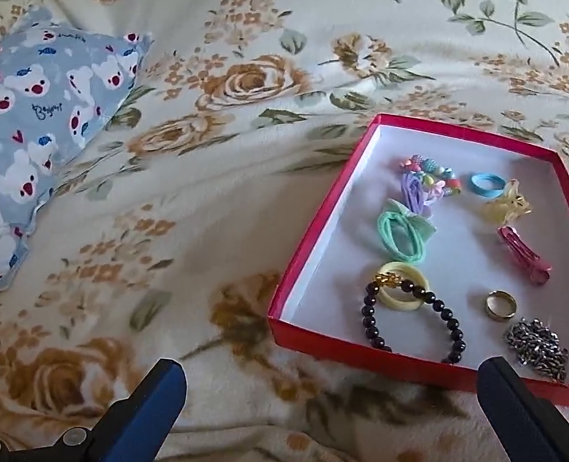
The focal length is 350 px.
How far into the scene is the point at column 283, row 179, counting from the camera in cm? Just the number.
34.5

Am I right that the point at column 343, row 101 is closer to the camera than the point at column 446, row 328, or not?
no

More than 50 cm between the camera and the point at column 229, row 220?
no

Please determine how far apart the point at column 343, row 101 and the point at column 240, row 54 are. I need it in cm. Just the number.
20.4

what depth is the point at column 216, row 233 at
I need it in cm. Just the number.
31.3

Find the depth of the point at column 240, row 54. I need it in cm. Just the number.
55.6

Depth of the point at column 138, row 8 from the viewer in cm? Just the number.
57.8

